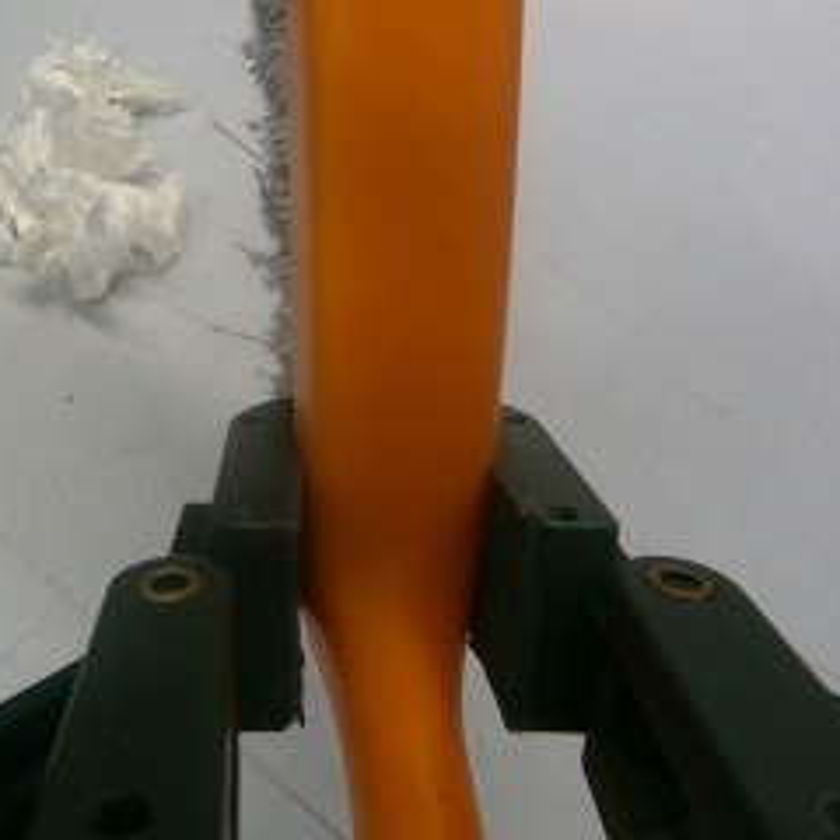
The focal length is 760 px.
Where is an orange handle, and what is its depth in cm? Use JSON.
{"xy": [400, 68], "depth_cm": 7.4}
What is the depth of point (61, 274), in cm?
27.9
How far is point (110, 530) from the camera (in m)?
0.21
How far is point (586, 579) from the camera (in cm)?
7.5
